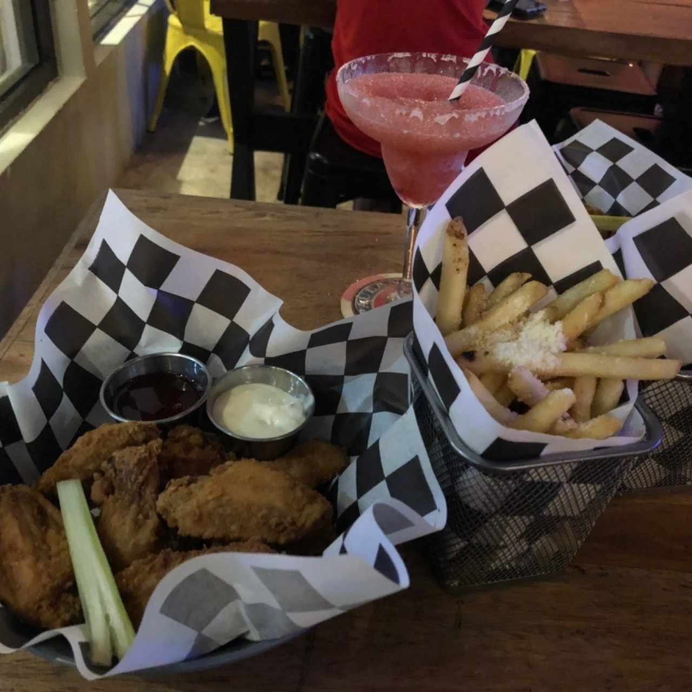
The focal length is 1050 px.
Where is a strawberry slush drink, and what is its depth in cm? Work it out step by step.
Location: (424, 133)
Opposite edges: (365, 310), (448, 57)
Apparent size = √((448 − 365)² + (310 − 57)²) = 266 px
Actual size ≈ 18.5 cm
Distance = focal length × actual size ÷ apparent size = 1050 × 18.5 ÷ 266 = 73.0 cm
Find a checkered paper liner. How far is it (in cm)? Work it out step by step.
Location: (501, 250)
Opposite edges: (510, 457), (518, 128)
Apparent size = √((518 − 510)² + (457 − 128)²) = 329 px
Actual size ≈ 17.6 cm
Distance = focal length × actual size ÷ apparent size = 1050 × 17.6 ÷ 329 = 56.2 cm
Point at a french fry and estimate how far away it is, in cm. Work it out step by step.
Location: (586, 365)
Opposite edges: (457, 361), (679, 367)
Apparent size = √((679 − 457)² + (367 − 361)²) = 222 px
Actual size ≈ 10.5 cm
Distance = focal length × actual size ÷ apparent size = 1050 × 10.5 ÷ 222 = 49.7 cm
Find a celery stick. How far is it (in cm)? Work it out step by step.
Location: (93, 578)
Opposite edges: (67, 480), (110, 664)
Apparent size = √((110 − 67)² + (664 − 480)²) = 189 px
Actual size ≈ 8.6 cm
Distance = focal length × actual size ÷ apparent size = 1050 × 8.6 ÷ 189 = 47.8 cm
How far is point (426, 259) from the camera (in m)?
0.553
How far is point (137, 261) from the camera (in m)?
0.626
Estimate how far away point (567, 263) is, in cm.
56.6
